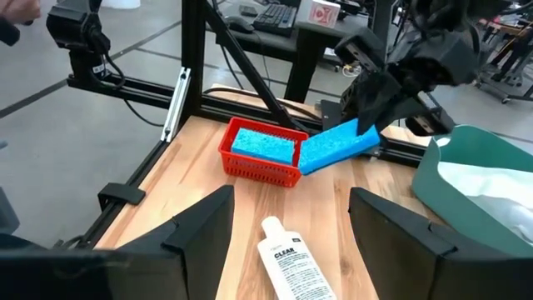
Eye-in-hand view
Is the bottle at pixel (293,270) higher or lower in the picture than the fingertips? The bottle at pixel (293,270) is lower in the picture.
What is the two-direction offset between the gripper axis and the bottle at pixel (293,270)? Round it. The sideways and vertical offset from the gripper's axis to the bottle at pixel (293,270) is 1 in right and 8 in down.
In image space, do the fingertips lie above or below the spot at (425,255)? The fingertips appear above the spot at (425,255) in the frame.
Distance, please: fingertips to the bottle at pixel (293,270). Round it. The fingertips are 10 in from the bottle at pixel (293,270).
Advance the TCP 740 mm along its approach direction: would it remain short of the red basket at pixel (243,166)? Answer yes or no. No.
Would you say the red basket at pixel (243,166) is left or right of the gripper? Easy: left.
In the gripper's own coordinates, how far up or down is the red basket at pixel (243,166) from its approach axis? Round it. For the arm to point straight at the red basket at pixel (243,166), its up/down shift in the end effector's frame is 5 in down.
